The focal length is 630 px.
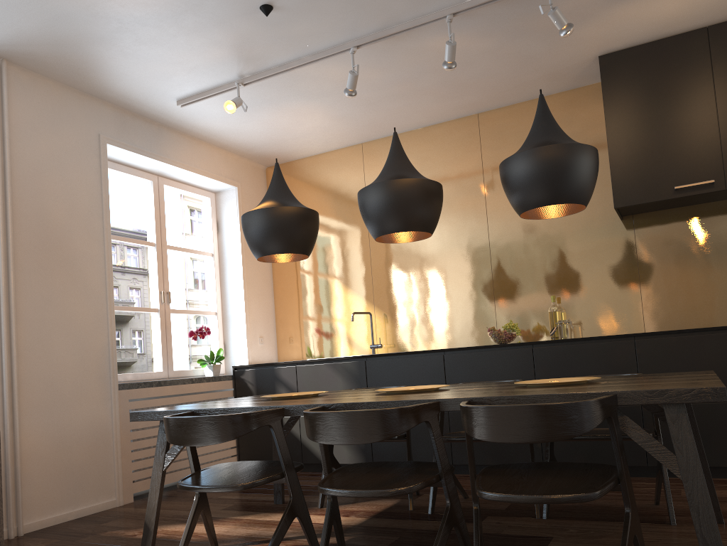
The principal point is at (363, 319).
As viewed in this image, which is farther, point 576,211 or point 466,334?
point 466,334

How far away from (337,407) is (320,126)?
3314 mm

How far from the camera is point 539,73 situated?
4.48m

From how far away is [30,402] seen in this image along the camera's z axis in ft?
12.2

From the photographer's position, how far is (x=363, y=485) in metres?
2.27

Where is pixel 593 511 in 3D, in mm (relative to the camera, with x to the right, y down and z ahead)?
(1161, 962, 3163)

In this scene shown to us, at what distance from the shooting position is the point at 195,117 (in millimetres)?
4799

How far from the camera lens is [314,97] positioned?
459 cm

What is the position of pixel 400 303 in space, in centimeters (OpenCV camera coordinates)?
(31, -14, 541)

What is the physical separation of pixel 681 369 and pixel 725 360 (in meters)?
0.23

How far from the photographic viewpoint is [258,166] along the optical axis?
599cm

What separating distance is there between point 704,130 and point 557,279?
1.39 metres

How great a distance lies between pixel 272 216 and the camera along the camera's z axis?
3134 millimetres

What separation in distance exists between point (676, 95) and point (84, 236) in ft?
13.0

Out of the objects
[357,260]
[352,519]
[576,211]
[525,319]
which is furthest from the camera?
[357,260]

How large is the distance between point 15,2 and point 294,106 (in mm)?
1975

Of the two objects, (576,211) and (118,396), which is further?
(118,396)

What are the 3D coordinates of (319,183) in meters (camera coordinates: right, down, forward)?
(-0.40, -1.26, 5.81)

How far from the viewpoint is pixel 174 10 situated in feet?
11.1

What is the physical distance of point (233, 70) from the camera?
13.4 feet

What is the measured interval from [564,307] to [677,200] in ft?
3.52

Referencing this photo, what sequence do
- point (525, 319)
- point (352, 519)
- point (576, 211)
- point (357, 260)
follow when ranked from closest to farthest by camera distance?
1. point (576, 211)
2. point (352, 519)
3. point (525, 319)
4. point (357, 260)

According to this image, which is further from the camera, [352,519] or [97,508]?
[97,508]
